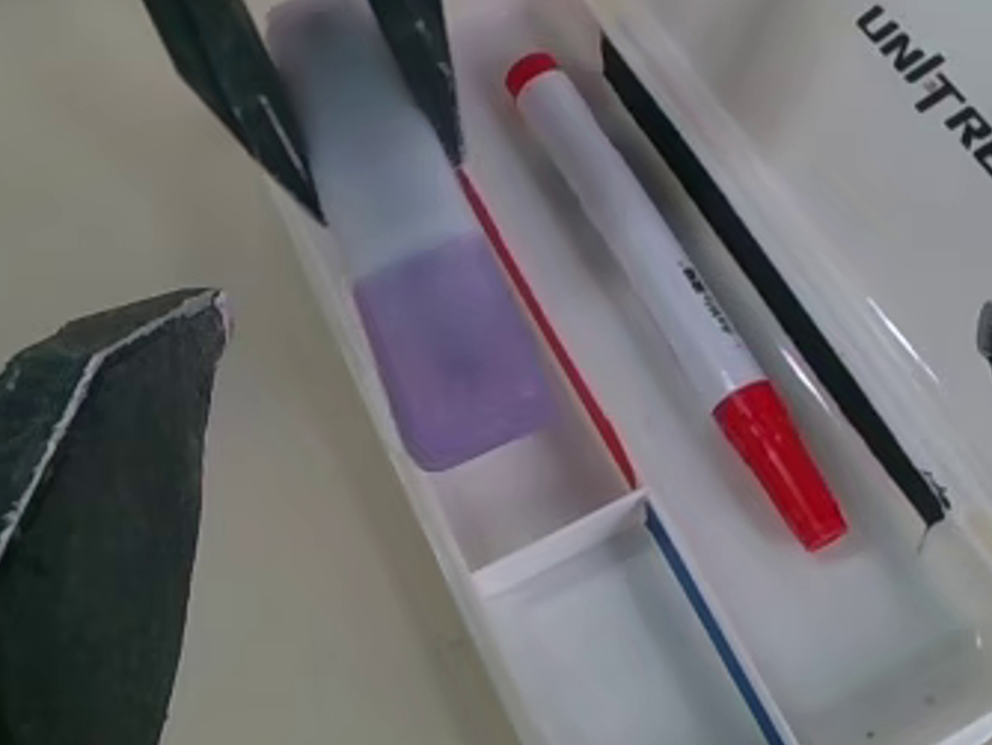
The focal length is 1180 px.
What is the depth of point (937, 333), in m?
0.22
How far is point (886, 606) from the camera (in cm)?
21.1
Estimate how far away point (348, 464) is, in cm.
23.4
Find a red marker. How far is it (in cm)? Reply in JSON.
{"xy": [741, 396], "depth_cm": 22.5}
